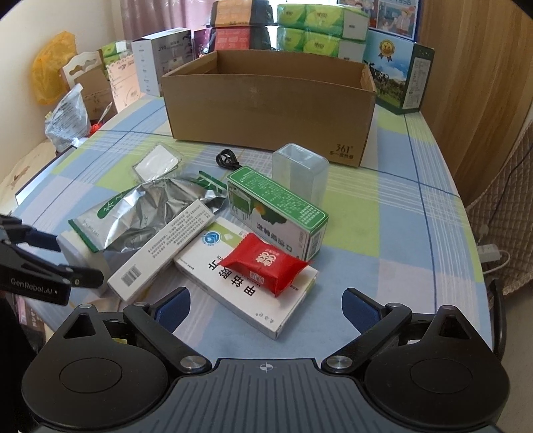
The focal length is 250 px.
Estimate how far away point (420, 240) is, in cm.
27.8
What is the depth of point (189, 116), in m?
0.377
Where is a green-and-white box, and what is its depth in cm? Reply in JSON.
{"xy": [293, 224], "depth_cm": 22.5}
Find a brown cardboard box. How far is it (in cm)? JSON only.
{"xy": [249, 98], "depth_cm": 32.7}
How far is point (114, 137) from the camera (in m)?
0.456
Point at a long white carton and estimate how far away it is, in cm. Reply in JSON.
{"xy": [137, 272], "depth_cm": 20.1}
